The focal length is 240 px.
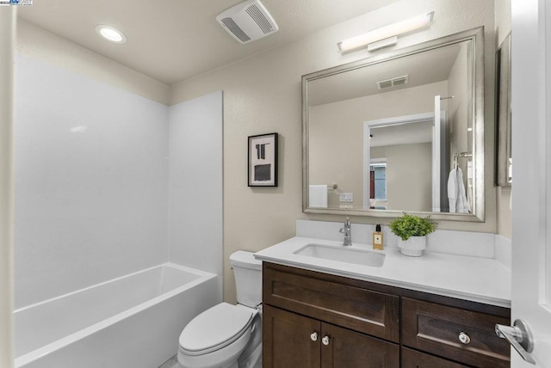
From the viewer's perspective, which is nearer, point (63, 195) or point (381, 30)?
point (381, 30)

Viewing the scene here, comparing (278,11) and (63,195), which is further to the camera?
(63,195)

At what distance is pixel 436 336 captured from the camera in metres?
0.89

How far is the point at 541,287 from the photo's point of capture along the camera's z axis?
49 cm

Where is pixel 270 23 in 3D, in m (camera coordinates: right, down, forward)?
(-0.03, -1.07, 1.60)

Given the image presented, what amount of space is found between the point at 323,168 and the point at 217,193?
3.43 feet

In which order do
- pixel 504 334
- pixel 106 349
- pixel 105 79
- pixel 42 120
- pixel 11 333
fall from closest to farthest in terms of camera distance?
1. pixel 11 333
2. pixel 504 334
3. pixel 106 349
4. pixel 42 120
5. pixel 105 79

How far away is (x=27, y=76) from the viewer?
5.36 feet

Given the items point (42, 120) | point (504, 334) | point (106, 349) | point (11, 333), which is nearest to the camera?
point (11, 333)

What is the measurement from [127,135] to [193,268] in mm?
1413

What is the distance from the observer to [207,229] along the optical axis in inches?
90.0

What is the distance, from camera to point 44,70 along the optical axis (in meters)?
1.72

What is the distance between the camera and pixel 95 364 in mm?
1407

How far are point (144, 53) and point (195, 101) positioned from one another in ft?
1.81

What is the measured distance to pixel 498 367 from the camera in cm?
80

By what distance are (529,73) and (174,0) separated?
172 centimetres

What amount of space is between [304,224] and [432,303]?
3.15ft

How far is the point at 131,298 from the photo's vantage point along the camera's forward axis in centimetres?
218

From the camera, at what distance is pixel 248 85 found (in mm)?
2057

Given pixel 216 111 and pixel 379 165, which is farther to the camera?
pixel 216 111

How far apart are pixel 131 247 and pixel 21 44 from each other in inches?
66.5

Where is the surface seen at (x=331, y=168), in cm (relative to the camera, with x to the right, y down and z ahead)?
(39, -10, 167)

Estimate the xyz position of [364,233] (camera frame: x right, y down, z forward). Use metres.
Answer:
(0.58, 0.32, 1.55)
